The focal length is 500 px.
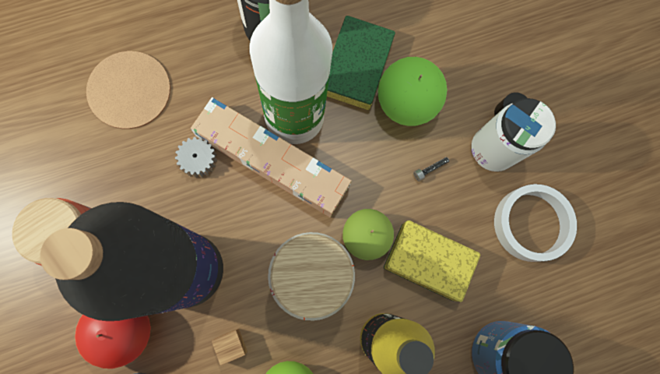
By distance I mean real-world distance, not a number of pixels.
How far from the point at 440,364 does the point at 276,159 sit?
31.1 cm

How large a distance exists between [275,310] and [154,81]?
1.068 feet

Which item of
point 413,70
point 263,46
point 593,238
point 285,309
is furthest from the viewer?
point 593,238

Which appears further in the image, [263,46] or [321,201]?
[321,201]

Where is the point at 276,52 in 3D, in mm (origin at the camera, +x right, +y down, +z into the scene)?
(-45, -114, 425)

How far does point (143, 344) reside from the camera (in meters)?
0.54

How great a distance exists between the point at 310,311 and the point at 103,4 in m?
0.49

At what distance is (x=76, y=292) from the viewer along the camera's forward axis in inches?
13.09

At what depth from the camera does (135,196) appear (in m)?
0.61

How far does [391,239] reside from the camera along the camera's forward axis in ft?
1.89

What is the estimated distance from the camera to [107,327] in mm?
517

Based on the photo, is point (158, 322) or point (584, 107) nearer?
point (158, 322)

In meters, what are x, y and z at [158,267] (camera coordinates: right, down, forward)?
(-0.123, 0.058, 0.359)

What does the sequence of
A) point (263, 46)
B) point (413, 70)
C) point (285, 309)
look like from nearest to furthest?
point (263, 46) → point (285, 309) → point (413, 70)

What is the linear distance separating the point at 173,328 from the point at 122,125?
256 millimetres

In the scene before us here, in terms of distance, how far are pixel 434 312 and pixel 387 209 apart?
136 mm

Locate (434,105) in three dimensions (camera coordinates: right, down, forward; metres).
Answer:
(0.123, -0.096, 0.590)

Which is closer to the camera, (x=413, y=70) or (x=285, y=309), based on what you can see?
(x=285, y=309)

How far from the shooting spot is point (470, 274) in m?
0.58

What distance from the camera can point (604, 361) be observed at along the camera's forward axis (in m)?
0.60

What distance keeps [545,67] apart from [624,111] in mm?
119

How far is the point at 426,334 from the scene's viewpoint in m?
0.48

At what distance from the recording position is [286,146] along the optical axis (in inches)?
23.48
